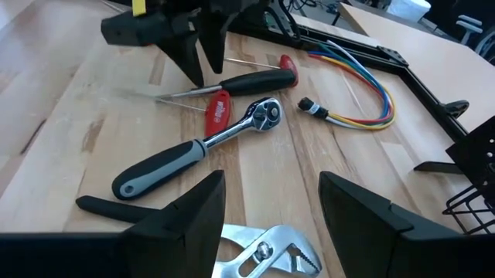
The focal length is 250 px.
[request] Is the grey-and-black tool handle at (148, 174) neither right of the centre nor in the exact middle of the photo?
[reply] yes
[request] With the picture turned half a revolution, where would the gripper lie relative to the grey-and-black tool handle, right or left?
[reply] left
